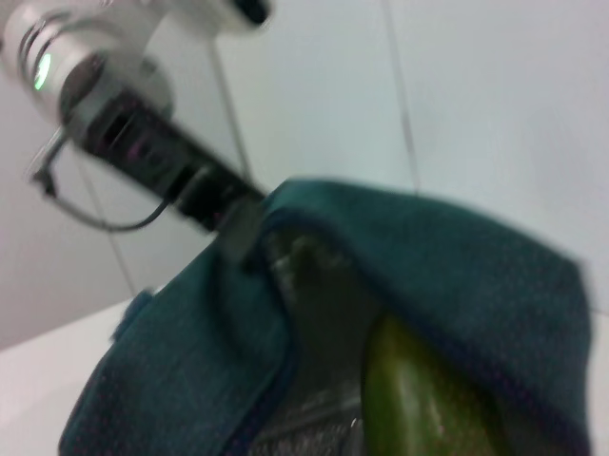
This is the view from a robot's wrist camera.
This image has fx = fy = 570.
The z-distance from the camera to the surface at column 422, row 238 is 18.3 centimetres.
Going straight from the surface at column 422, row 238 to the surface at column 7, row 392 covers 60.7 centimetres.
The z-distance from the camera to the surface at column 98, row 182 is 144.5 centimetres.
Between the surface at column 438, row 157 and the surface at column 410, row 243, the one more in the foreground is the surface at column 410, row 243.
Of the surface at column 7, row 392 and the surface at column 212, row 60, nearest the camera position is the surface at column 7, row 392.
